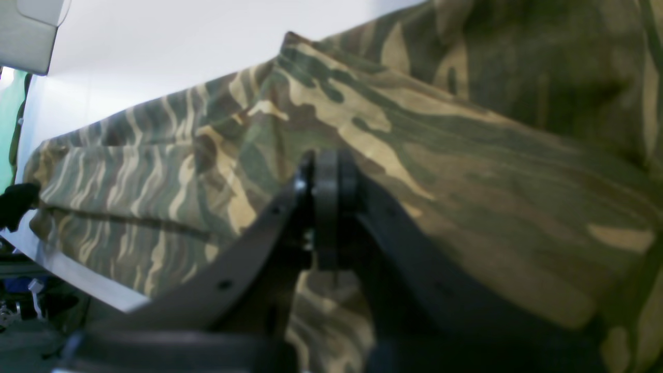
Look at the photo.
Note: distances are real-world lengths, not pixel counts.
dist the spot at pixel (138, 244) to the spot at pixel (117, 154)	0.112 m.
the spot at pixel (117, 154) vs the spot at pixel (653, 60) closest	The spot at pixel (653, 60).
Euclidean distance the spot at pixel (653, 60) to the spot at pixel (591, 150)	0.040 m.
